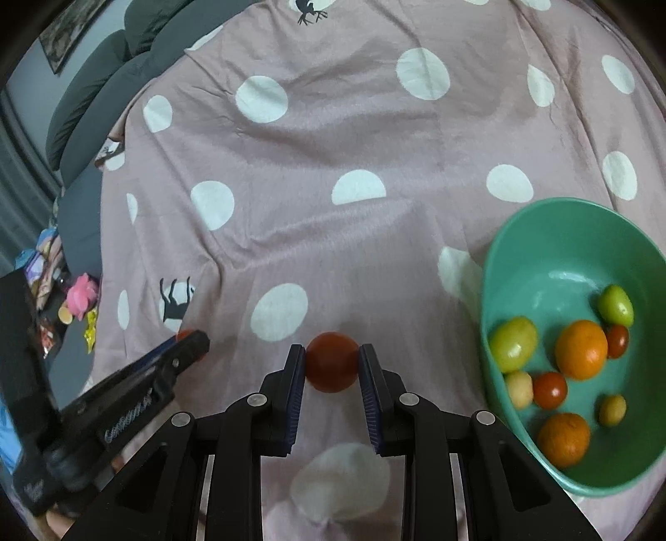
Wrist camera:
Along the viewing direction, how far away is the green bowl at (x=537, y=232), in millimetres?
145
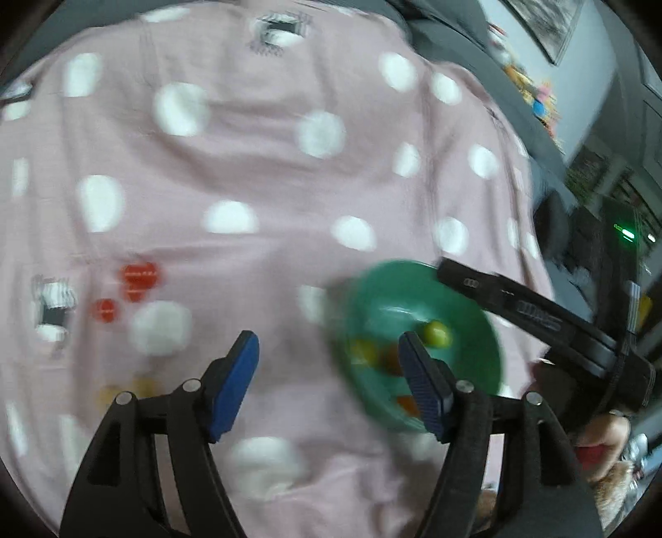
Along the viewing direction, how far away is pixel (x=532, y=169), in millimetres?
639
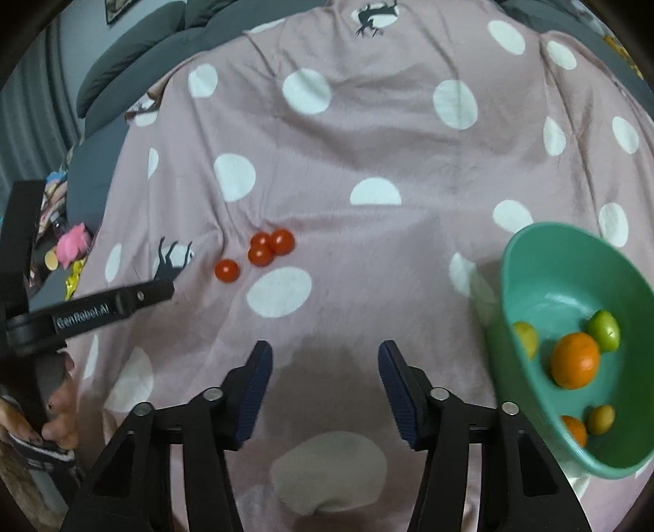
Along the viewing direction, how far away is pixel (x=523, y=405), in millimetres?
80
